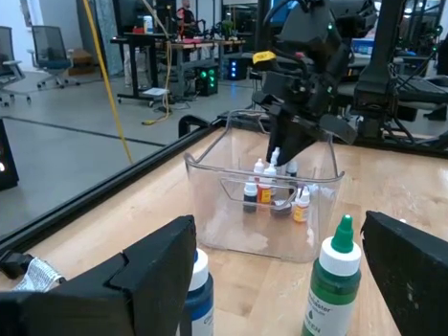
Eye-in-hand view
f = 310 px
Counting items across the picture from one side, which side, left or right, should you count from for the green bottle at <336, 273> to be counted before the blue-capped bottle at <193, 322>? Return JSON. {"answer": "right"}
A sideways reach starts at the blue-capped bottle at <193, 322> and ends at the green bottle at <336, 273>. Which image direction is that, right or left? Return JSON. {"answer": "right"}
